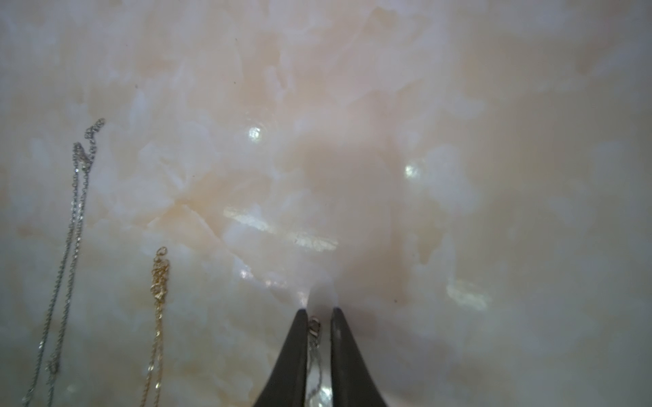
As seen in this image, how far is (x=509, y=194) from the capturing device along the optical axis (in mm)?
79

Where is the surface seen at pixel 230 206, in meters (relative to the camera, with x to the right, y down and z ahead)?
(-0.042, 0.005, 0.108)

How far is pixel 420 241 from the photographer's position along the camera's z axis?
8.7 centimetres

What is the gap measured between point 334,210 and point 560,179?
77 mm

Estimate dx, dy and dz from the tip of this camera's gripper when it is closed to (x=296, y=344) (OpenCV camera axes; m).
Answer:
(-0.008, -0.005, -0.021)

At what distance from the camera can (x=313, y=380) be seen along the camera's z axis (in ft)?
0.335

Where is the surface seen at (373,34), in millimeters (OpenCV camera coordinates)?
(21, -57, 87)

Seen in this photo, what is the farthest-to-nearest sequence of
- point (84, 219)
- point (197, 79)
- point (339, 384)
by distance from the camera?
point (84, 219) → point (197, 79) → point (339, 384)

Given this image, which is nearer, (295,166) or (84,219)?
(295,166)

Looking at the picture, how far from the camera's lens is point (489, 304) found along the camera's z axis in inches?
3.26

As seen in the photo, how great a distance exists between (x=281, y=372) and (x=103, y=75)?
16.1 cm

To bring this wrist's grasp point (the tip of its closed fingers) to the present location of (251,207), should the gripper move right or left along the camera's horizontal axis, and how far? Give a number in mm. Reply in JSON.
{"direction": "left", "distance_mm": 31}

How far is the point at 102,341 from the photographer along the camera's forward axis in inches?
5.31

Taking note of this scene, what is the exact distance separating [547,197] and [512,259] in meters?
0.023

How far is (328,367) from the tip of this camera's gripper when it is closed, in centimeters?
2.1

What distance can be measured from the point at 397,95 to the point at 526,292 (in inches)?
3.15

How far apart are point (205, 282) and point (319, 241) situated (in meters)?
0.063

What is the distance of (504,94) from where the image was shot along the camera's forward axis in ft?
0.256

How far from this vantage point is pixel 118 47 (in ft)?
0.390

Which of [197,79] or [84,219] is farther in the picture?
[84,219]

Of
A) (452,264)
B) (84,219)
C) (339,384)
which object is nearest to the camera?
(339,384)

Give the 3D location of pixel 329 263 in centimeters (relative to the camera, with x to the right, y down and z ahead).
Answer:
(0.5, 2.7, 9.7)

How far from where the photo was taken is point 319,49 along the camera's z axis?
0.304ft

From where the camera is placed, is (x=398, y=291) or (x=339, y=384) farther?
(x=398, y=291)

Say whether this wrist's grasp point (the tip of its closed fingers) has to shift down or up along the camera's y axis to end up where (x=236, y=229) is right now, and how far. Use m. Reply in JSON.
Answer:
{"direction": "up", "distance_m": 0.036}

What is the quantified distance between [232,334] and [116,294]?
0.246 ft

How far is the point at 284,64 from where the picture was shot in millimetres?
97
